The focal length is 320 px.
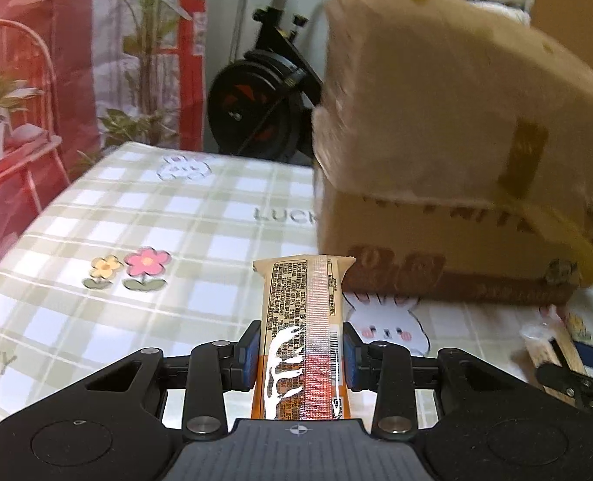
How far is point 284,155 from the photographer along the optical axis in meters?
1.309

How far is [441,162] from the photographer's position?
0.186m

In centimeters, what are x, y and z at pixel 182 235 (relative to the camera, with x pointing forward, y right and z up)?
(30.1, -10.9, 0.5)

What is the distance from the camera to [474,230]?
0.207 meters

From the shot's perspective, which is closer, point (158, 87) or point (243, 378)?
point (243, 378)

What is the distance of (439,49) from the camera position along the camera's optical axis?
0.485 ft

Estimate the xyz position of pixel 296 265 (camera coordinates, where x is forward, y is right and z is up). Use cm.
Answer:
(15.0, 0.0, -1.2)

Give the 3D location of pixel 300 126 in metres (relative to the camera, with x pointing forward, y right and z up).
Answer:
(1.204, 0.013, 0.436)

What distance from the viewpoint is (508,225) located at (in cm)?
19.9

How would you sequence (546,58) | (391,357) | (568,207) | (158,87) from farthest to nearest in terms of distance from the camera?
(158,87) > (568,207) > (546,58) > (391,357)

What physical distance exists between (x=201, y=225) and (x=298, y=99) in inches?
38.04

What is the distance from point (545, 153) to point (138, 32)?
927 mm

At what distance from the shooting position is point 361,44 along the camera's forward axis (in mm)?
159

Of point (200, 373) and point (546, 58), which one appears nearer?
point (200, 373)

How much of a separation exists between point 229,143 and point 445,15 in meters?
1.335

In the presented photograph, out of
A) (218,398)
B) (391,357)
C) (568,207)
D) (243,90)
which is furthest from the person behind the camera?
(243,90)

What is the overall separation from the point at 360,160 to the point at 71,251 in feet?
0.905

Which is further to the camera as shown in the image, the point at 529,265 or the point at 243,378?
the point at 529,265

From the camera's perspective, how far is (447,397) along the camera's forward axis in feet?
0.232

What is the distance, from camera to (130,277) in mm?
252

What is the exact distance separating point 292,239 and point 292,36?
1042mm

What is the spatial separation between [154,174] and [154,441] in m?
0.393

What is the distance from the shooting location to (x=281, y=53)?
1067mm
